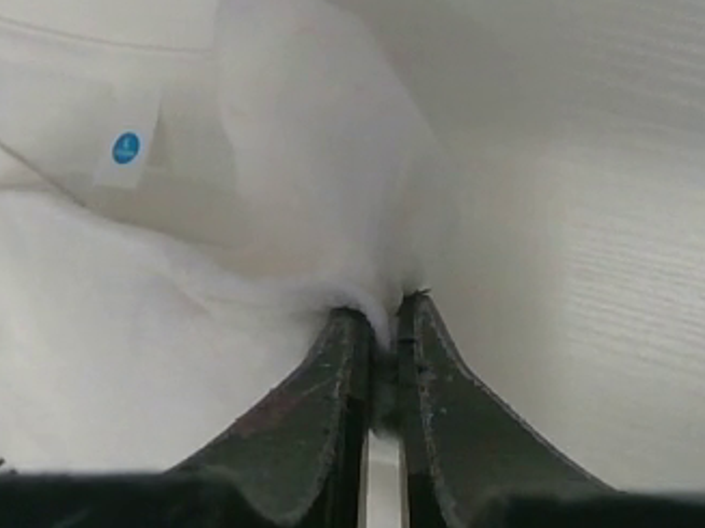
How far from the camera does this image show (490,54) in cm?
18.5

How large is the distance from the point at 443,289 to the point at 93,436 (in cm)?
14.0

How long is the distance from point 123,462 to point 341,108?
160mm

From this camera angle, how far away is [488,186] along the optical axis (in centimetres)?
20.3

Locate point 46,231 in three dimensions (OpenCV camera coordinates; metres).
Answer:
(-0.091, -0.010, 0.258)

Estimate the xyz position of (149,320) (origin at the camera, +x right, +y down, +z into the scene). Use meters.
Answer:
(-0.060, 0.016, 0.257)

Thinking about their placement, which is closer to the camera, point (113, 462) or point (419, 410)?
point (419, 410)

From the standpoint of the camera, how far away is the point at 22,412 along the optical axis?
306 millimetres

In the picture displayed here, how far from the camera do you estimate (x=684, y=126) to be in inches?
6.98

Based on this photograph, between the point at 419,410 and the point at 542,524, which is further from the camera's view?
the point at 419,410

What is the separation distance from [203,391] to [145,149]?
75mm

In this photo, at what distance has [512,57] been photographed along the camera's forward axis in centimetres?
18.3

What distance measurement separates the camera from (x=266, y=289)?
22.0 centimetres

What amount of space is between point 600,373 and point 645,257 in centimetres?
3.8

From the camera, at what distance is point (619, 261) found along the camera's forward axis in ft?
0.660

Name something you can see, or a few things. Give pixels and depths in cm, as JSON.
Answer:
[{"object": "fabric", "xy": [46, 233], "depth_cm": 25.8}]

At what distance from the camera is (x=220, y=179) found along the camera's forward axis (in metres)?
0.226

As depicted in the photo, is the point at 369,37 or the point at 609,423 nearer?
the point at 369,37
